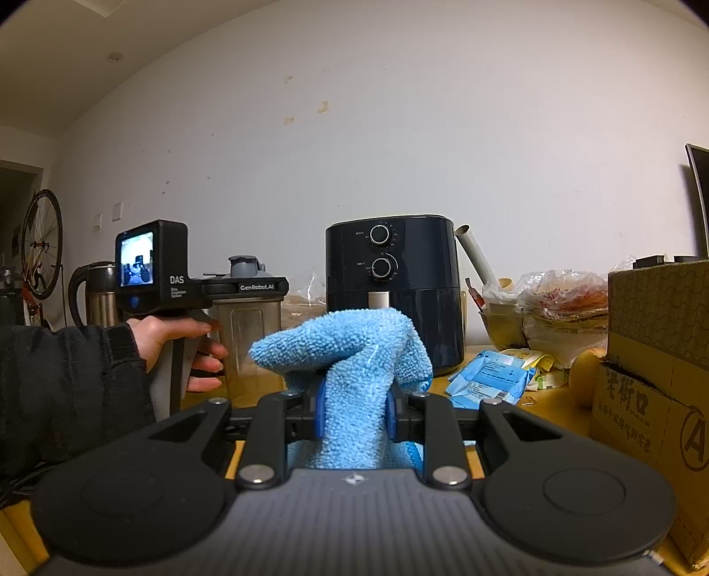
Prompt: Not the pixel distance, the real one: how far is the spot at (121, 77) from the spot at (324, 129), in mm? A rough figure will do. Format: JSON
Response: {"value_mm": 1596}

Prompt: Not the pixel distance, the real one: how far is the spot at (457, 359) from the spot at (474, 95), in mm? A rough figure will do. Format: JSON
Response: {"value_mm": 896}

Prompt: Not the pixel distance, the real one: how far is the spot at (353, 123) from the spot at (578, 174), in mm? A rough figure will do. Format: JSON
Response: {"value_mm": 784}

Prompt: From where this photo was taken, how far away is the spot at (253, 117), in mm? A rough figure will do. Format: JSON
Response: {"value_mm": 1124}

